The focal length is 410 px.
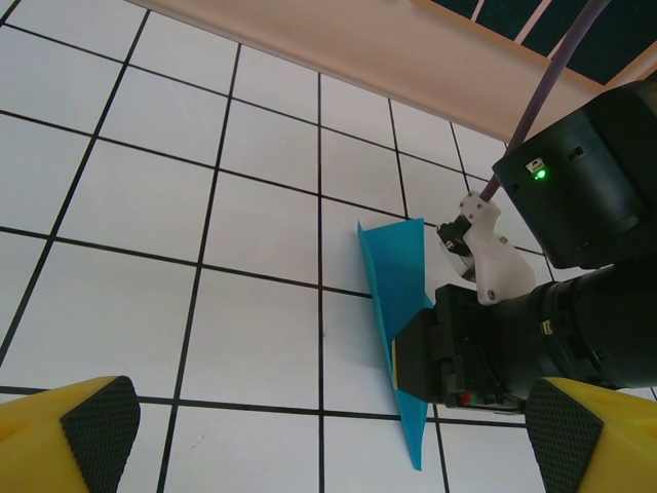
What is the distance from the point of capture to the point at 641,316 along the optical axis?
6.52 inches

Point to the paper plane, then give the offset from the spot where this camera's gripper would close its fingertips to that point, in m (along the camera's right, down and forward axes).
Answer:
(395, 271), offset (0.060, -0.014, 0.270)

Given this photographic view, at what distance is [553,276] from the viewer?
483 mm

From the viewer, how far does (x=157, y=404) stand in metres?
0.250

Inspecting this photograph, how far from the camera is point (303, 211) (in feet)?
1.240

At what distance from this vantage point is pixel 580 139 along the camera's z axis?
0.165 meters

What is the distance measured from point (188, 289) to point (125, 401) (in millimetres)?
216

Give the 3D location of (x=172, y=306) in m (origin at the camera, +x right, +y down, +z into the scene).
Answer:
(-0.108, 0.041, 0.285)

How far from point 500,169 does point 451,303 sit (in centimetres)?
8.1

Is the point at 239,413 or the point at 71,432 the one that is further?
the point at 239,413

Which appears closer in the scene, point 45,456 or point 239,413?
point 45,456

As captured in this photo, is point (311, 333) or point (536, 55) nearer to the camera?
point (311, 333)

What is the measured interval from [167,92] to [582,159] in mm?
357

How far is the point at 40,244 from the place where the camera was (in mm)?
271

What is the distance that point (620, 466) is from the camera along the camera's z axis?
65mm

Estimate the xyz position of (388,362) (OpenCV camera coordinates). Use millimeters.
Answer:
(49, 90, 323)

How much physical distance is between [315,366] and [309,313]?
1.65 inches

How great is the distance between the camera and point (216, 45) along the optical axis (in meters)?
0.450
